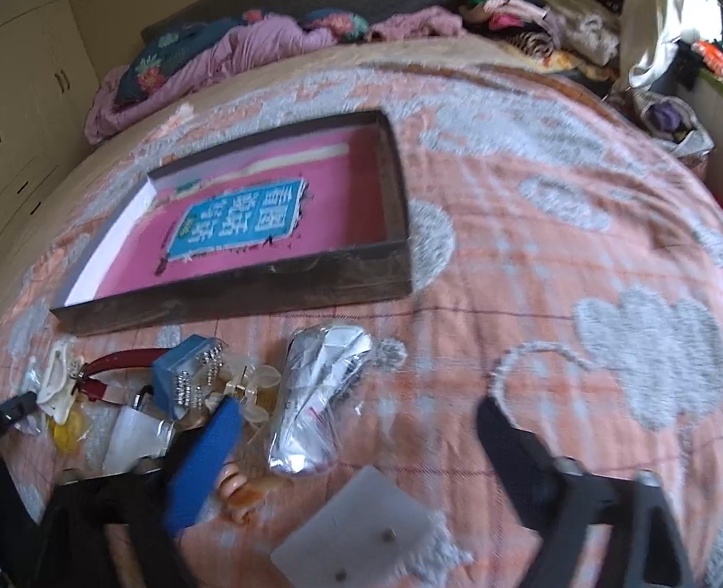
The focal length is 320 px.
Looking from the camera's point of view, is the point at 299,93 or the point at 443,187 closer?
the point at 443,187

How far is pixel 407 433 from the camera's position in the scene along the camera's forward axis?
5.17 inches

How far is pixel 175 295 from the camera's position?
167 mm

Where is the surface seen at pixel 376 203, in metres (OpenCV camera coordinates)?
(0.011, -0.069, 0.236)

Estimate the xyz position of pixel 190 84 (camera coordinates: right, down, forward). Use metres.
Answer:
(-0.781, -0.991, 1.090)

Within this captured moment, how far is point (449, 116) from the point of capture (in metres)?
0.343

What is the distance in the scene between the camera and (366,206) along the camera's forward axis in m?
0.235

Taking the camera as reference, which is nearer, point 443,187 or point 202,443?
point 202,443

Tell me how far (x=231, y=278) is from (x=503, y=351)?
0.469ft

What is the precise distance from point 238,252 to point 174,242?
0.083 metres

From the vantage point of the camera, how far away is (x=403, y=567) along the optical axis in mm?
93

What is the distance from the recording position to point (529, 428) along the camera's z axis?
11.8 cm

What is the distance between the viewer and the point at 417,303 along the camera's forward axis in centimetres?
17.0

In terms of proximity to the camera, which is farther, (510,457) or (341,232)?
(341,232)

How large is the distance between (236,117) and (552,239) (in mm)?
562

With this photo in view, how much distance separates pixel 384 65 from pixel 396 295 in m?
0.653

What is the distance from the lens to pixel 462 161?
258 mm
